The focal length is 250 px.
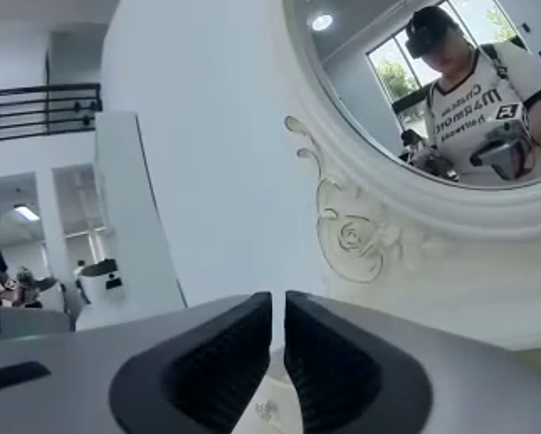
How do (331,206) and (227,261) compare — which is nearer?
(331,206)

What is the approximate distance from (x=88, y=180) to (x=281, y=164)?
12.075ft

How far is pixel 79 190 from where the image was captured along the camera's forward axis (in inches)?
124.21

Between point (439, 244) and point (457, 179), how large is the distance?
88mm

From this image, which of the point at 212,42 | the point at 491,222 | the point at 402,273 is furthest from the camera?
the point at 212,42

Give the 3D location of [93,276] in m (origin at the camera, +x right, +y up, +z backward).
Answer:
(-1.682, -0.628, -2.204)

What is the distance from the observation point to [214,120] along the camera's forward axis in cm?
70.3

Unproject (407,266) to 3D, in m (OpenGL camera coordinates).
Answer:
(0.192, -0.076, -0.336)

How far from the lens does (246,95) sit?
1.833 ft

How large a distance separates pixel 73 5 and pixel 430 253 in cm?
571.5

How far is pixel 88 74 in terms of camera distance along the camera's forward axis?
10.911 ft

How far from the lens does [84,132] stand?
298.4 cm

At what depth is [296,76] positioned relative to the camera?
373 millimetres

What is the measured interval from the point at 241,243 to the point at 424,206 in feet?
1.784

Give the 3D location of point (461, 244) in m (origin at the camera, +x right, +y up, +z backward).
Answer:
(0.232, -0.043, -0.271)

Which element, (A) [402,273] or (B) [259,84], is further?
(B) [259,84]

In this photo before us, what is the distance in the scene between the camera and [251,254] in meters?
0.723

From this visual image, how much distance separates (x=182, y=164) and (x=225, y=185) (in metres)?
0.340

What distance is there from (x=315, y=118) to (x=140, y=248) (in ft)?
4.292

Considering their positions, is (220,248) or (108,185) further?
(108,185)

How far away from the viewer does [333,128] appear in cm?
35.1

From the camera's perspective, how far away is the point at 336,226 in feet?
1.364

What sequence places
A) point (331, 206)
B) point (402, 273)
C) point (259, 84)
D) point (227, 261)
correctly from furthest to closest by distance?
point (227, 261) → point (259, 84) → point (331, 206) → point (402, 273)
